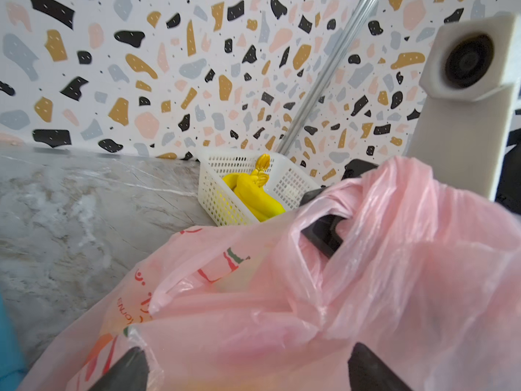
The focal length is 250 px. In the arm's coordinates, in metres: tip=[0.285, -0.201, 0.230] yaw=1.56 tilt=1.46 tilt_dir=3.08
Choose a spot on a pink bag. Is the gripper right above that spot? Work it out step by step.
Pink bag: at (425, 245)
Going straight down, the gripper lands: below the image
Gap right in the image: about 0.039 m
Gap up in the image: about 0.016 m
Image right, in the arm's axes = (cos(yaw), sin(yaw)) = (cos(1.56), sin(1.56)) = (0.011, 1.000)
Image up, in the arm's axes = (-sin(yaw), cos(yaw)) = (-1.000, 0.011)
Move = gap right * image right + gap up * image up = 0.039 * (0.011, 1.000) + 0.016 * (-1.000, 0.011) = (-0.016, 0.039) m
Goal = tip + move = (0.285, -0.201) + (-0.016, 0.039) = (0.269, -0.162) m
Length of the move = sqrt((-0.016)^2 + 0.039^2) = 0.042 m
Lined up (within 0.02 m)? 0.042 >= 0.02, so no
